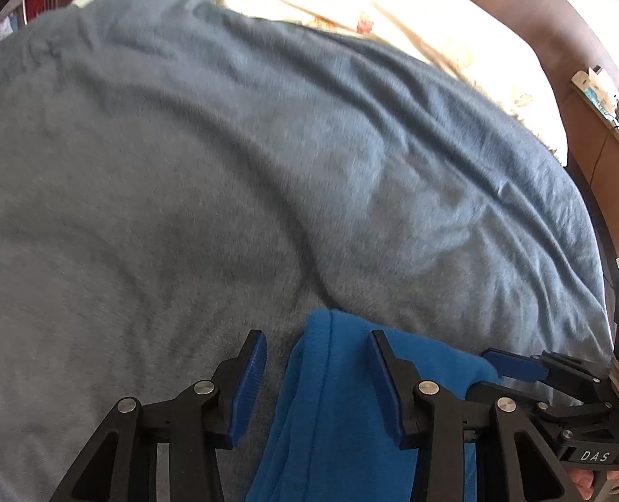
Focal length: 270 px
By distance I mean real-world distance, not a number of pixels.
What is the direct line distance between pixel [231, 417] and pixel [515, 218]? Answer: 31.1 cm
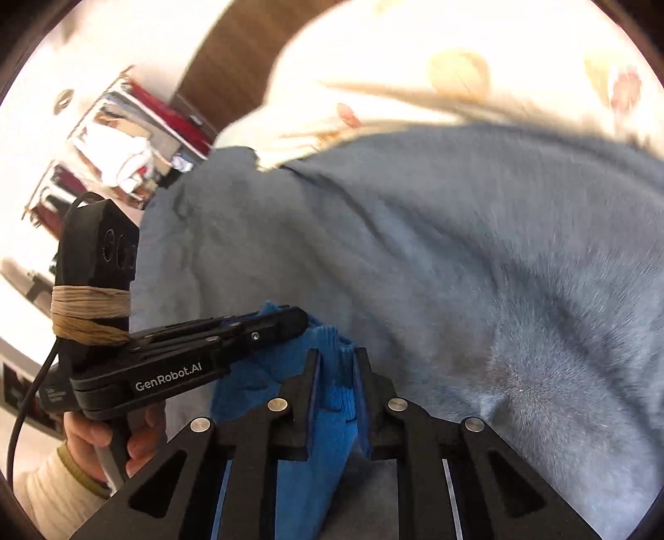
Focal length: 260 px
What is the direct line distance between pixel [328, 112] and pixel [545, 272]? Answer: 24.0 cm
